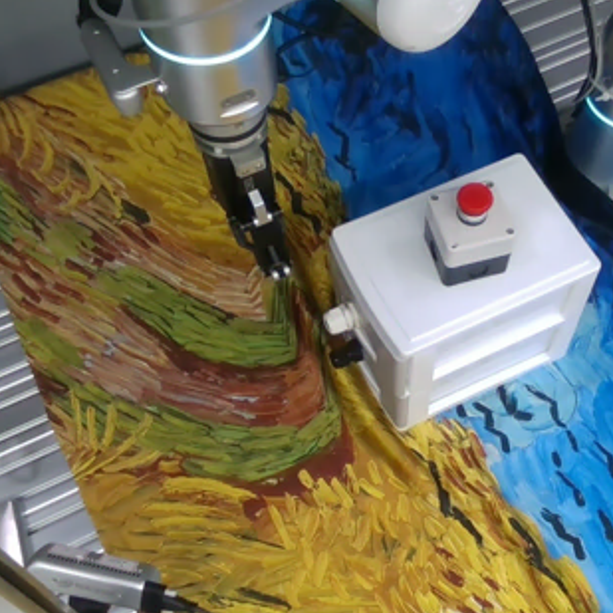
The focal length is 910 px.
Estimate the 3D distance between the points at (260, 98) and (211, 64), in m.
0.065
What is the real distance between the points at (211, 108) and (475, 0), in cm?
22.1
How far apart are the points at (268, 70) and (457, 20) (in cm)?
16.4
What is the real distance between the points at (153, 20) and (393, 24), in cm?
17.2
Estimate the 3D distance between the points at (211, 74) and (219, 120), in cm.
5.1
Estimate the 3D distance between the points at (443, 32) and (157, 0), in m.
0.200
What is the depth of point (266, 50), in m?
0.720
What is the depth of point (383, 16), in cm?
62.5
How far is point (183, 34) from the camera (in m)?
0.652
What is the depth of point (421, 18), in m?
0.625
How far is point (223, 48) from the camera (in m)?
0.670
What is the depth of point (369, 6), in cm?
62.9
